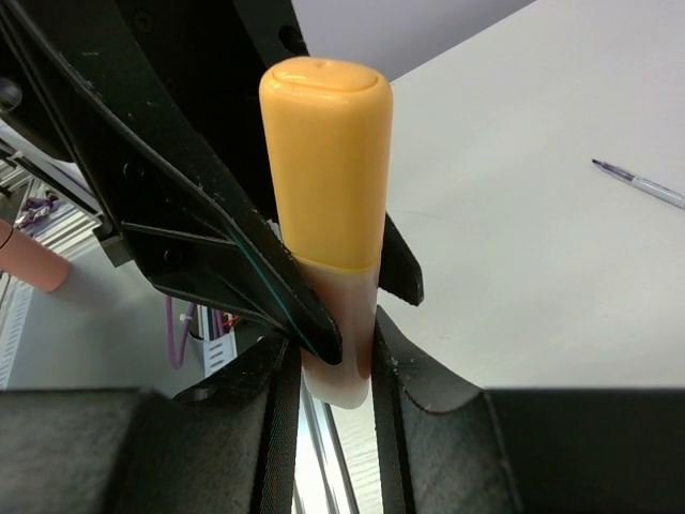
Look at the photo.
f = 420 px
**Find the distance between the surface at (28, 358) and the camera. No need to be exact.**
623 millimetres

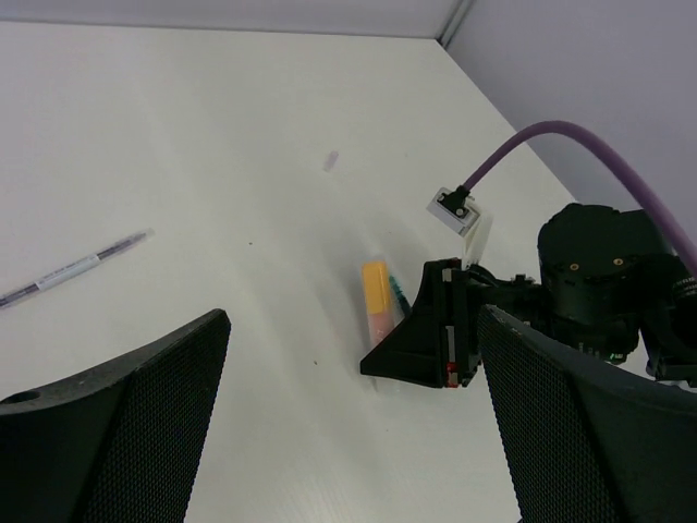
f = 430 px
**Find the distance between the surface at (281, 360) and the camera. No need to be exact.**
378 millimetres

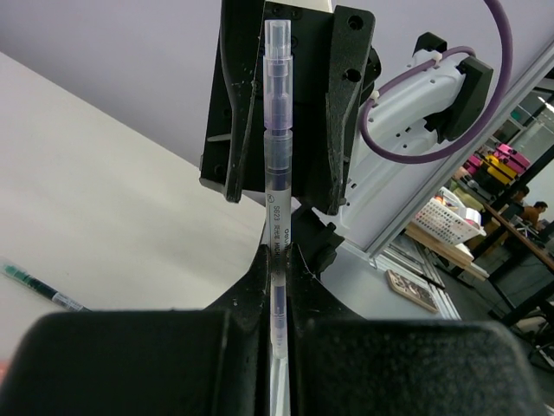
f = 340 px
**Find the distance between the surface at (234, 384) and the camera. No need to be exact.**
45 millimetres

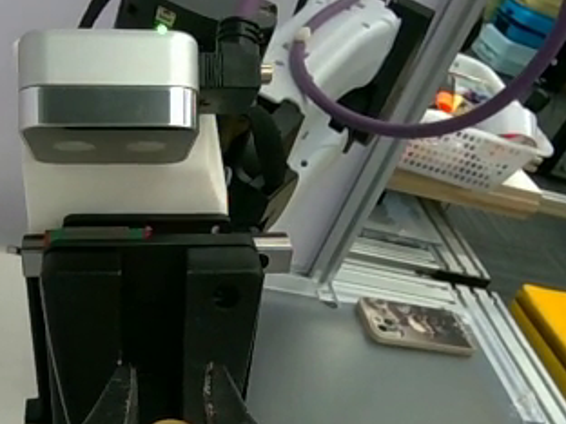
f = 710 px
**Find the distance between the surface at (173, 252) and the camera. No need to be exact.**
198 millimetres

